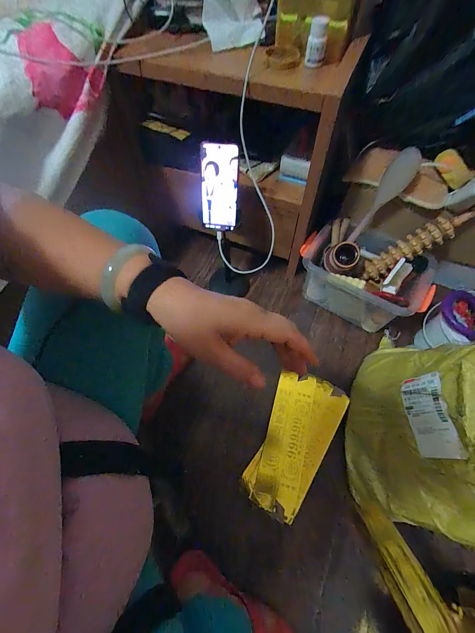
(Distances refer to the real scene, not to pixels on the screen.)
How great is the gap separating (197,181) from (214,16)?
27.9cm

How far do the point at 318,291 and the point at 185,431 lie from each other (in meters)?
0.496

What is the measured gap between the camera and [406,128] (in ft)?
1.817

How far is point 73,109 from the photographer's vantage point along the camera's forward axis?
1.594 feet

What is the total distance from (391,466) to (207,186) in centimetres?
62.1

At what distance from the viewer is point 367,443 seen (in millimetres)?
520

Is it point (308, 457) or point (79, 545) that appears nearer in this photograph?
point (79, 545)

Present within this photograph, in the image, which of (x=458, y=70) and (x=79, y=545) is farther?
(x=458, y=70)

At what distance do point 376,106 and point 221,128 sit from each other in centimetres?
30.6

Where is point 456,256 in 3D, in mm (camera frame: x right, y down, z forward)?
(556, -153, 686)

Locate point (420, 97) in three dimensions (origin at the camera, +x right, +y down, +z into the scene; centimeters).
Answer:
(33.4, -40.0, 49.3)

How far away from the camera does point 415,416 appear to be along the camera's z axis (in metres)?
0.447

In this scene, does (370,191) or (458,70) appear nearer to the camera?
(458,70)

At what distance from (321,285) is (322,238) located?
0.397 ft

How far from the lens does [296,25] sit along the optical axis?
455 millimetres

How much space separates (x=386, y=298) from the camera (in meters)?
0.582

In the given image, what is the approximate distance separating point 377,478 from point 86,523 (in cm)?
48.2

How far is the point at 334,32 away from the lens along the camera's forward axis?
1.383 ft

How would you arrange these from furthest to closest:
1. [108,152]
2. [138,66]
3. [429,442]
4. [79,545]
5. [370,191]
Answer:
[108,152] > [370,191] > [138,66] > [429,442] > [79,545]

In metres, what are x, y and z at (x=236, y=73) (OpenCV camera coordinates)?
(-0.001, -0.460, 0.511)

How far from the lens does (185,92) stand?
0.511 meters

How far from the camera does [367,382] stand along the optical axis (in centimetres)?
57.9

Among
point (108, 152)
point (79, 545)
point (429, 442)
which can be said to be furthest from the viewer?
point (108, 152)
